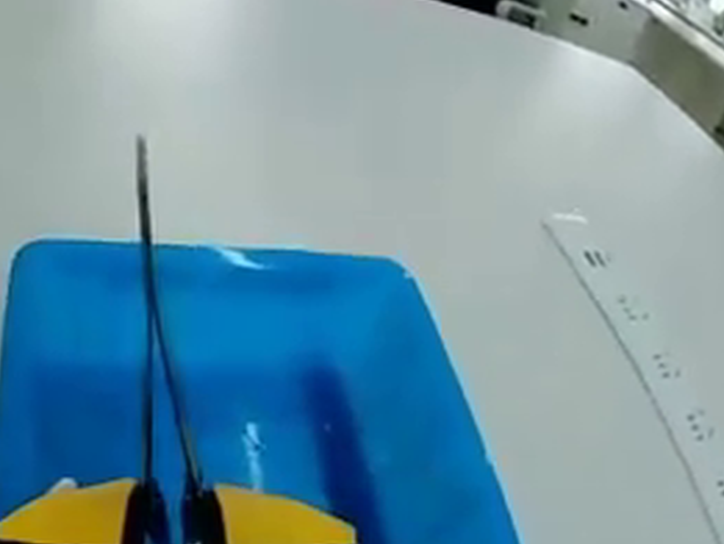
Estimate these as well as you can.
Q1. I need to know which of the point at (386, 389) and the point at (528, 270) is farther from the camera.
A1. point at (528, 270)

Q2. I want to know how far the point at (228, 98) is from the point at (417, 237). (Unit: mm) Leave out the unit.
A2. 143

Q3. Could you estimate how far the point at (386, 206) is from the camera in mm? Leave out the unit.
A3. 311

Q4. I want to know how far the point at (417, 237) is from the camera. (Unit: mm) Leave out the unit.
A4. 301

